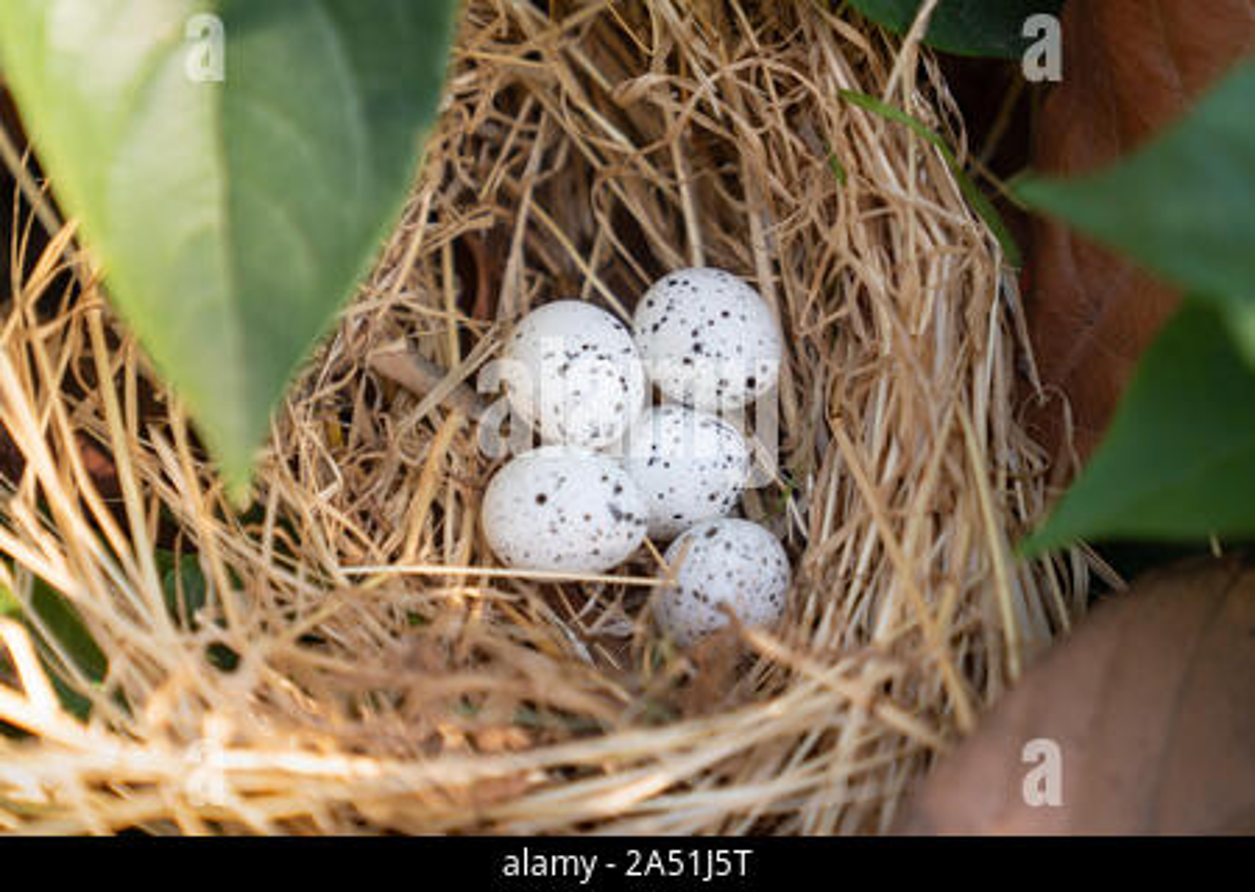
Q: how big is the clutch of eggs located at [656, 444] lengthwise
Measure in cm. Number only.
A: 3.8
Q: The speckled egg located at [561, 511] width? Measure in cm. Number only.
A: 1.3
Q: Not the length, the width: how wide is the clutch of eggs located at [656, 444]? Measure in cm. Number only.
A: 2.7
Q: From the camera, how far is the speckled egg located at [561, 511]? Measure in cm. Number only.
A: 18.3
